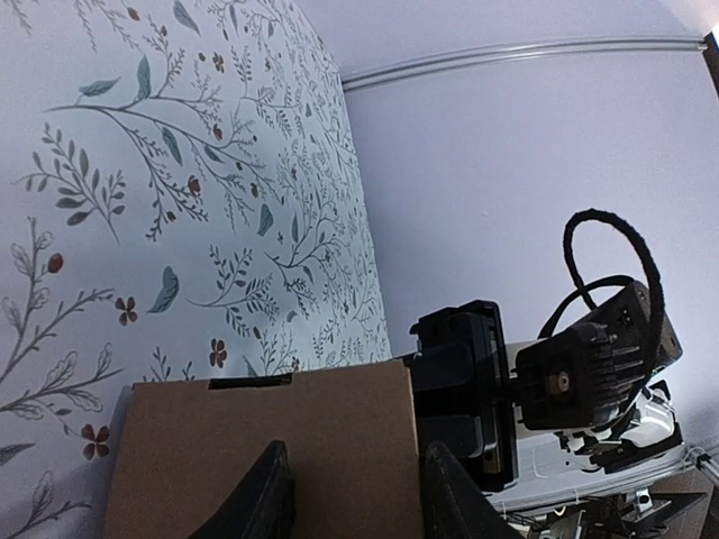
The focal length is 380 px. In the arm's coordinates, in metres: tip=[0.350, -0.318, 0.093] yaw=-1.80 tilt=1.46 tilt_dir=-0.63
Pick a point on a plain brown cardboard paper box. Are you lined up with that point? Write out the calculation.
Plain brown cardboard paper box: at (193, 437)
Where the gripper would land if lowered straight down: (355, 461)
Offset right in the image ≈ -0.003 m
Offset up in the image ≈ 0.007 m
Image right, in the arm's axes = (cos(yaw), sin(yaw)) = (cos(-1.80), sin(-1.80)) = (-0.227, -0.974)
Image up, in the arm's axes = (-sin(yaw), cos(yaw)) = (0.974, -0.227)
Move = offset right × image right + offset up × image up = -0.003 × (-0.227, -0.974) + 0.007 × (0.974, -0.227) = (0.007, 0.001) m
New position = tip + move = (0.350, -0.318) + (0.007, 0.001) = (0.357, -0.317) m
Length of the move = √(0.007² + 0.001²) = 0.007 m
Lined up (within 0.02 m)? 0.007 < 0.02, so yes
